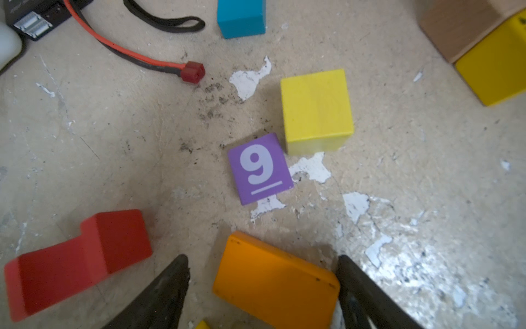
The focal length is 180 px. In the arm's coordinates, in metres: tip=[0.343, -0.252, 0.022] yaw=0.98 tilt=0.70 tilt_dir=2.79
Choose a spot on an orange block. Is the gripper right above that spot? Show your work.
Orange block: pixel (276, 281)
Going straight down, the gripper lands at: (260, 269)
Error right in the image ≈ 0.008 m
Error up in the image ≈ -0.004 m
Image right, in the arm's axes = (cos(yaw), sin(yaw)) = (cos(0.98), sin(0.98)) = (0.557, 0.830)
Image up, in the arm's axes = (-sin(yaw), cos(yaw)) = (-0.830, 0.557)
Move = error right × image right + error up × image up = 0.008 × (0.557, 0.830) + (-0.004) × (-0.830, 0.557) = (0.008, 0.004) m
Target = tip + move = (0.343, -0.252) + (0.008, 0.004) = (0.351, -0.248) m
Distance to move = √(0.008² + 0.004²) = 0.009 m
Lined up (within 0.02 m)? 0.009 < 0.02, so yes
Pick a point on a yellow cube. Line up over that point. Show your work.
Yellow cube: pixel (315, 111)
Going straight down, the gripper lands at: (260, 269)
Error right in the image ≈ 0.029 m
Error up in the image ≈ 0.068 m
Image right, in the arm's axes = (cos(yaw), sin(yaw)) = (cos(0.98), sin(0.98)) = (0.557, 0.830)
Image up, in the arm's axes = (-sin(yaw), cos(yaw)) = (-0.830, 0.557)
Move = error right × image right + error up × image up = 0.029 × (0.557, 0.830) + 0.068 × (-0.830, 0.557) = (-0.040, 0.062) m
Target = tip + move = (0.343, -0.252) + (-0.040, 0.062) = (0.303, -0.190) m
Distance to move = √((-0.040)² + 0.062²) = 0.074 m
Lined up before moving (within 0.02 m)? 0.074 ≥ 0.02, so no
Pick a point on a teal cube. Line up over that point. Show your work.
Teal cube: pixel (241, 17)
Going straight down, the gripper lands at: (260, 269)
Error right in the image ≈ -0.010 m
Error up in the image ≈ 0.138 m
Image right, in the arm's axes = (cos(yaw), sin(yaw)) = (cos(0.98), sin(0.98)) = (0.557, 0.830)
Image up, in the arm's axes = (-sin(yaw), cos(yaw)) = (-0.830, 0.557)
Move = error right × image right + error up × image up = -0.010 × (0.557, 0.830) + 0.138 × (-0.830, 0.557) = (-0.120, 0.069) m
Target = tip + move = (0.343, -0.252) + (-0.120, 0.069) = (0.223, -0.183) m
Distance to move = √((-0.120)² + 0.069²) = 0.138 m
Lined up before moving (within 0.02 m)? 0.138 ≥ 0.02, so no
